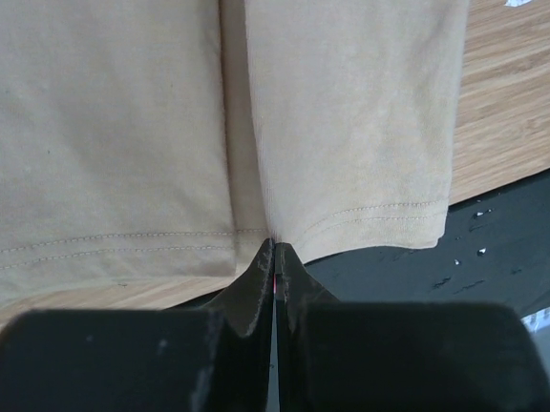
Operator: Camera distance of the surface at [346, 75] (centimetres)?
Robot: Looks like 15 centimetres.
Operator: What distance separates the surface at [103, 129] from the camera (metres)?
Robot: Depth: 0.15 metres.
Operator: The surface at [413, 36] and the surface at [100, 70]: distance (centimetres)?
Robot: They're about 12 centimetres apart.
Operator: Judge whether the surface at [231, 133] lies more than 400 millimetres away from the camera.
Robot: No
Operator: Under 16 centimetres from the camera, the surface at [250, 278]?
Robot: Yes
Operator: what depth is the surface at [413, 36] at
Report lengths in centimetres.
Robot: Somewhere near 15 centimetres.
